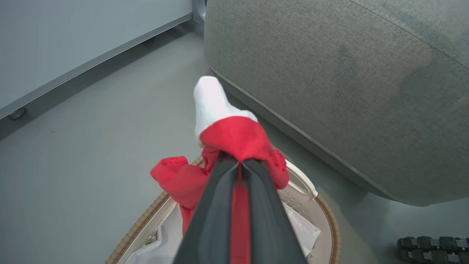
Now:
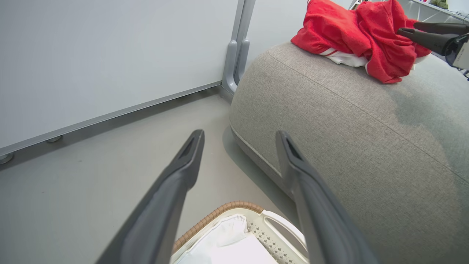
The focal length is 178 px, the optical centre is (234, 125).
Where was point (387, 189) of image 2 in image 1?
[393, 106]
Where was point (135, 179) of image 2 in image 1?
[116, 141]
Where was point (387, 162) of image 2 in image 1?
[394, 73]
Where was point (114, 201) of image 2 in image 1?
[100, 166]
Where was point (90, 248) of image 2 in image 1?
[87, 214]
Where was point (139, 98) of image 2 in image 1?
[95, 49]
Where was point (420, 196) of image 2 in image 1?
[432, 109]
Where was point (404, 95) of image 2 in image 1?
out of view
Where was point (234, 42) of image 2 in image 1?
out of view
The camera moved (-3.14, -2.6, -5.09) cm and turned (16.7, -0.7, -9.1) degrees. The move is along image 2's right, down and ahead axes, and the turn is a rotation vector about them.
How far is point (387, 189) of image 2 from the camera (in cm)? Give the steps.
Same point in image 1: (393, 106)
Lens distortion: too large to triangulate
Depth ≈ 26.3 cm
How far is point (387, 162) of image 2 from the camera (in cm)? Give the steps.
Same point in image 1: (394, 73)
Lens distortion: too large to triangulate
Depth ≈ 26.0 cm
